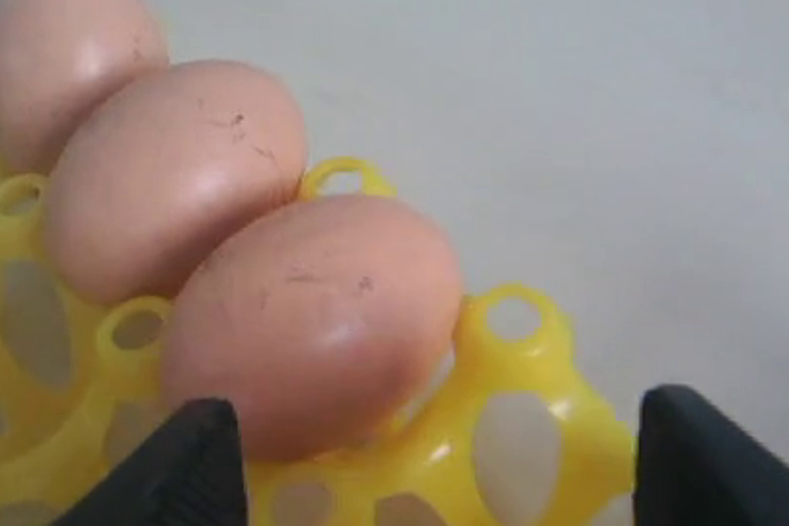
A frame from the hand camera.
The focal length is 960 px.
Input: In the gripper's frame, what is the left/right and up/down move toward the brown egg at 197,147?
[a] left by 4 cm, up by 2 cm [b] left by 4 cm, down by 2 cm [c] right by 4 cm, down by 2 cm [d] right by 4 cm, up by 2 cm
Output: [a] left by 4 cm, up by 2 cm
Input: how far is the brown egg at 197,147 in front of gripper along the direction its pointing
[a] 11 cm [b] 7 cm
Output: [b] 7 cm
